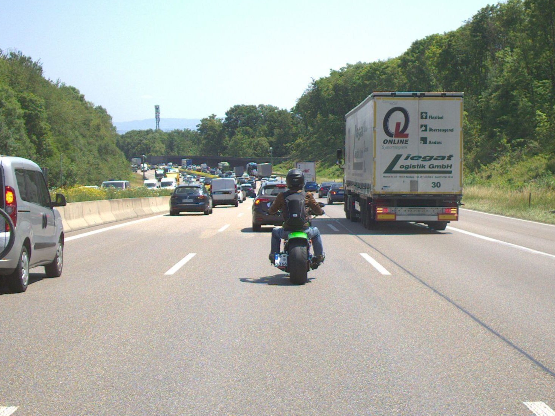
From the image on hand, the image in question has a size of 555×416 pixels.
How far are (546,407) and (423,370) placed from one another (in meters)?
1.73

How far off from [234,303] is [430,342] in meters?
4.06

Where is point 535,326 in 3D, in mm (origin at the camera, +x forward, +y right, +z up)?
(13262, 2649, -1216)

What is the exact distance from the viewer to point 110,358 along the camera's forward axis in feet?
35.1

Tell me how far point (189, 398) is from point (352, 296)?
7814mm

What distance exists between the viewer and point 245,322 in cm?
1361

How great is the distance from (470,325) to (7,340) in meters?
4.74

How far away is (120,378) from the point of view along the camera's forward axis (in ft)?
31.9

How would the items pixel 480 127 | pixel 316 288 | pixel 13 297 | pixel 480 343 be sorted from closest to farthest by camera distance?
pixel 480 343 → pixel 13 297 → pixel 316 288 → pixel 480 127

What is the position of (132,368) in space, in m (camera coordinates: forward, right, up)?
(10.21, -1.15, -1.26)

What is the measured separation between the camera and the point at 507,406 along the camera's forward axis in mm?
8611

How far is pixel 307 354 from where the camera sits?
439 inches

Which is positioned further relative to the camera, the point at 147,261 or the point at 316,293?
the point at 147,261

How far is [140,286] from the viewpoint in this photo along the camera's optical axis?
17.9 metres

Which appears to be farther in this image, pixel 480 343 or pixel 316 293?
pixel 316 293

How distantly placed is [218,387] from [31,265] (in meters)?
8.30

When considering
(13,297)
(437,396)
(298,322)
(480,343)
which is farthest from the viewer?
(13,297)

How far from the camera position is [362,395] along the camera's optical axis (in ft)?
29.8

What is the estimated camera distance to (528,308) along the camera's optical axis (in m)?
15.2

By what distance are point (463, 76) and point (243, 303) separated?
21.4 meters

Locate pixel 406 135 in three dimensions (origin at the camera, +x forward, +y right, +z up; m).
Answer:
(35.75, 3.57, 1.98)

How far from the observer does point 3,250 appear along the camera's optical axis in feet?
52.4

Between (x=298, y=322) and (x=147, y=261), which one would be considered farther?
(x=147, y=261)
